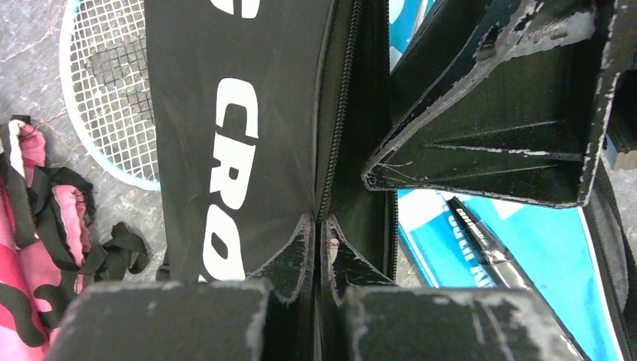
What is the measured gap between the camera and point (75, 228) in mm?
270

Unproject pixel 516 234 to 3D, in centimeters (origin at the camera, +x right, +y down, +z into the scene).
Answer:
(15.9, 4.3, 26.7)

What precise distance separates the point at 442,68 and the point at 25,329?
0.336 m

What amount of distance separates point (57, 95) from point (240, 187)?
9.19 inches

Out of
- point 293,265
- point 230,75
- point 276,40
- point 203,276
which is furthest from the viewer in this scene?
point 203,276

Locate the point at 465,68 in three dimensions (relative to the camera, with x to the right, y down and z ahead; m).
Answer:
(0.041, -0.032, 0.093)

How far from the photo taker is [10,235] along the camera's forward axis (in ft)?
0.827

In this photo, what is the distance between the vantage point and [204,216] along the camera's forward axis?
228 mm

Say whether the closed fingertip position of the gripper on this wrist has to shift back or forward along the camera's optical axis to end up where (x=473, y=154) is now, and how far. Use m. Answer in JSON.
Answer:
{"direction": "back", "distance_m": 0.030}

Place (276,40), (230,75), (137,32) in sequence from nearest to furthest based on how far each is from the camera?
(276,40) < (230,75) < (137,32)

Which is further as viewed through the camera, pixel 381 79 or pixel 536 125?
pixel 381 79

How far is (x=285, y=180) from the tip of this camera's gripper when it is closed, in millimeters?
33

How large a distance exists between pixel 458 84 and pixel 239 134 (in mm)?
140

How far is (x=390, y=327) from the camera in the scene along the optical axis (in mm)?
31

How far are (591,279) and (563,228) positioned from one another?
1.84 inches

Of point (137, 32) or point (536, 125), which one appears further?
point (137, 32)

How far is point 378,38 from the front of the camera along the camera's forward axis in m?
0.144

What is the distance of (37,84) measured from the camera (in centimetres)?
29.8

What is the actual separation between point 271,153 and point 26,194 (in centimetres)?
23.0

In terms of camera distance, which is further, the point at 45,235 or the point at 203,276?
the point at 45,235

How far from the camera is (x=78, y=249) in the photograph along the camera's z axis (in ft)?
0.881

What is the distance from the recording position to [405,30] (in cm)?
27.3

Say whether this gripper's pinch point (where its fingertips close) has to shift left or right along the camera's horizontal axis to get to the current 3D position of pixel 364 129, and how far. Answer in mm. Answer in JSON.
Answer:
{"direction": "right", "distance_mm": 21}

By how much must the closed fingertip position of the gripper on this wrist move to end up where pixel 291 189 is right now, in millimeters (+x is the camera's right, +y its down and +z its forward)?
(-14, -15, 15)

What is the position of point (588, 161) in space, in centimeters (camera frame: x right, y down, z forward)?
(7.7, -0.6, 9.4)

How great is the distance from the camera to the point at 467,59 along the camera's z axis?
0.093m
